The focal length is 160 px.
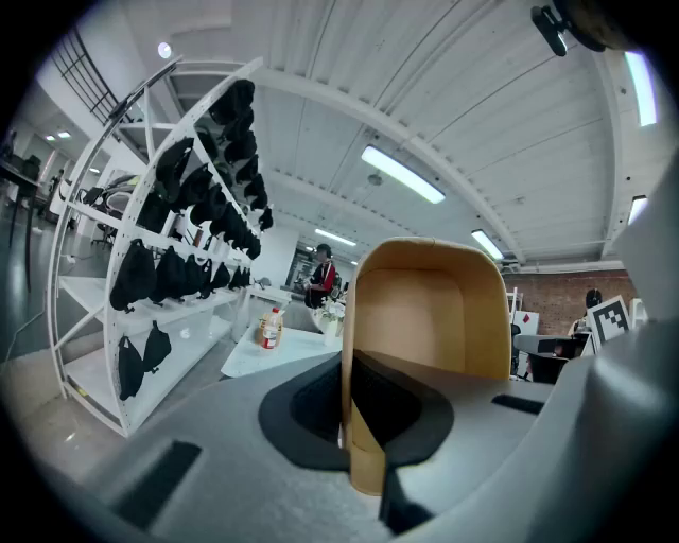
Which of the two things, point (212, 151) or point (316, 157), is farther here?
point (316, 157)

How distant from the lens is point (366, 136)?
159.3 centimetres

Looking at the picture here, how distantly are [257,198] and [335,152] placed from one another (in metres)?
1.364

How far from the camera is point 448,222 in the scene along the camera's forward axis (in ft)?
9.127

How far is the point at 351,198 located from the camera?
3.035 metres

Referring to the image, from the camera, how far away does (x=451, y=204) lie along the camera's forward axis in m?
2.267

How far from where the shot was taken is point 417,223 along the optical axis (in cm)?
321.8

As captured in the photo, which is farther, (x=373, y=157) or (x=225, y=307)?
(x=225, y=307)

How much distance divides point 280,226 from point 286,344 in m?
4.966

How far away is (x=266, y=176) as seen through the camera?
257.2 cm

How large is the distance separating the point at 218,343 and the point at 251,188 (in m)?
1.961

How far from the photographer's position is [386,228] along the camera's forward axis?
3467 mm

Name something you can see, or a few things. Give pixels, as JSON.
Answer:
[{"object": "container", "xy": [431, 319]}]

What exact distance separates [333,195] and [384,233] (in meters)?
1.806

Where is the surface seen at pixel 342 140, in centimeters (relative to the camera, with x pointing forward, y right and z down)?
(174.5, -2.1, -170.8)

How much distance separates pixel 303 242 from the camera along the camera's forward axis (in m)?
5.374

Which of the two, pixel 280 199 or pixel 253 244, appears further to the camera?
pixel 280 199

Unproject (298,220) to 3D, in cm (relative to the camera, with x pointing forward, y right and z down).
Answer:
(464.9, -136.8, -157.0)
